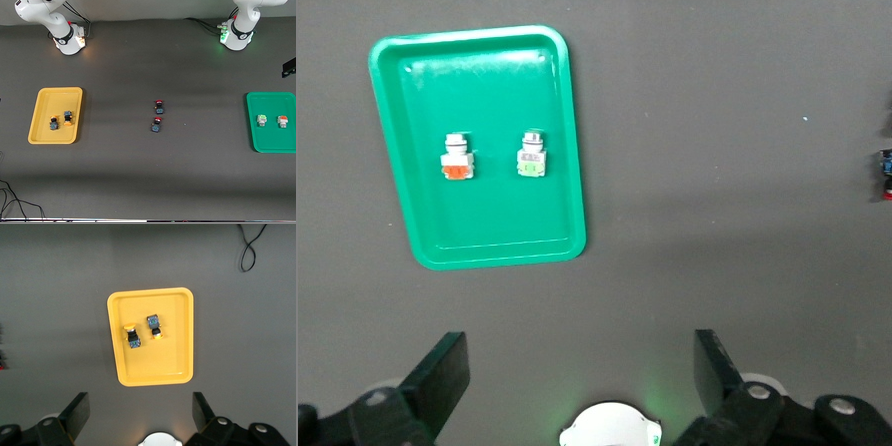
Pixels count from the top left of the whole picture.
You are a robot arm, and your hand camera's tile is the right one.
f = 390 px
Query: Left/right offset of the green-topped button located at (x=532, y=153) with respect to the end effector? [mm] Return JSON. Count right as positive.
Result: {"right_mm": -95}
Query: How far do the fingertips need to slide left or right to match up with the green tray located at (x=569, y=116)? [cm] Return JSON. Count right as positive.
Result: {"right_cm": -4}
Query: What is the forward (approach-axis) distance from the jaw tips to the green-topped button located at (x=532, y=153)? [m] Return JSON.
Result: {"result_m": 0.39}
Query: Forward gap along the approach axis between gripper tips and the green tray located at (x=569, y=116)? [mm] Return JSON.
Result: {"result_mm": 383}
